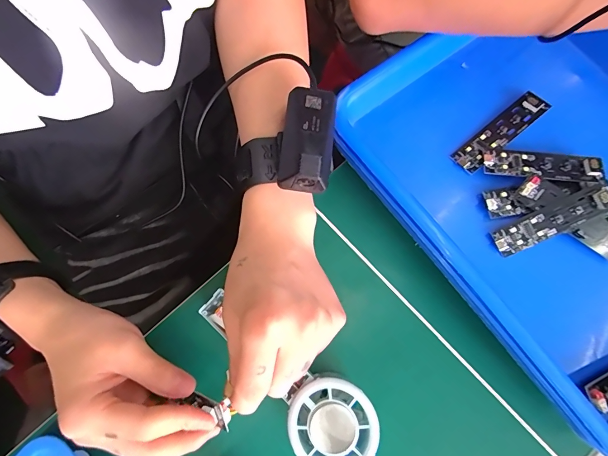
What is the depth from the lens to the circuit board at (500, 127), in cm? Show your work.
Opposite edges: (460, 166), (541, 98)
True span across the line of sight ≈ 9.0 cm
Span in pixels = √((541 − 460)² + (166 − 98)²) = 106 px
Focal length ≈ 350 px
Depth = focal length × true span / span in pixels = 350 × 9.0 / 106 = 29.7 cm
